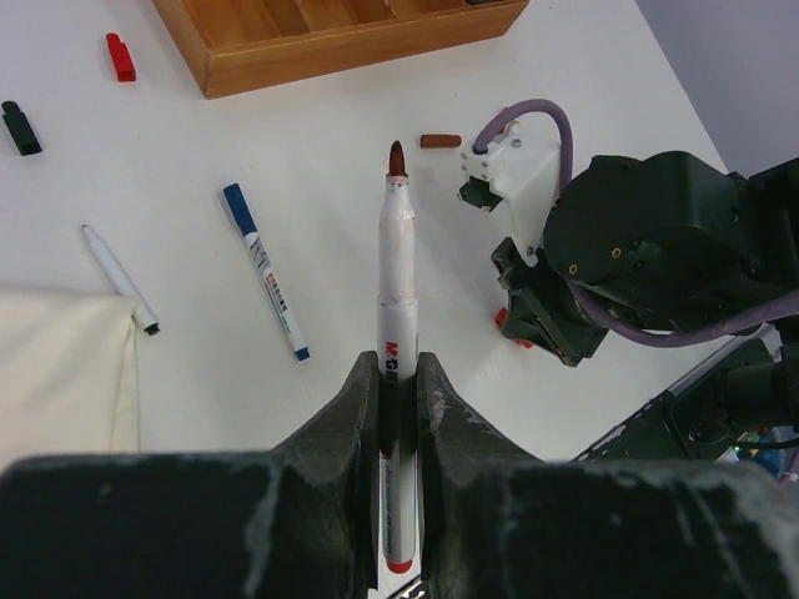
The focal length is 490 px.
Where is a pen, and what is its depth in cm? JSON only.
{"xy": [234, 196], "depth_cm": 35.0}
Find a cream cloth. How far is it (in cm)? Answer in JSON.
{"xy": [68, 350], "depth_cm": 27.9}
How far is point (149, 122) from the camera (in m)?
0.351
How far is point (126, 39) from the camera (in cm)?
36.1
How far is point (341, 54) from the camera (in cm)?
41.1
